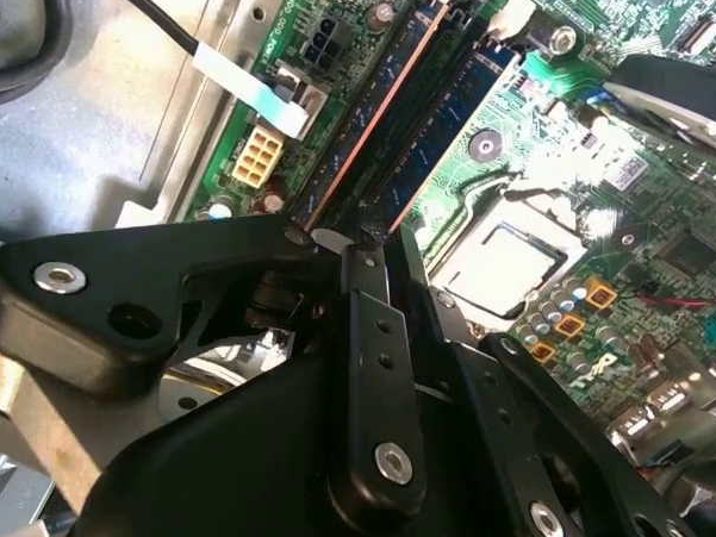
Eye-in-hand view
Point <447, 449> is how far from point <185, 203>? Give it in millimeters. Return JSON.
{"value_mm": 141}
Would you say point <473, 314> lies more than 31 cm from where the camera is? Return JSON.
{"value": false}
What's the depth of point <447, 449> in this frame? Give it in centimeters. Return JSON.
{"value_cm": 7.9}
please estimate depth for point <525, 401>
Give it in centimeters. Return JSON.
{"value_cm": 10.3}
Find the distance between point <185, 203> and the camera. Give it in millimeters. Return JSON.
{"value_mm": 181}
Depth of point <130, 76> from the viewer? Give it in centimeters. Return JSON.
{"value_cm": 16.3}
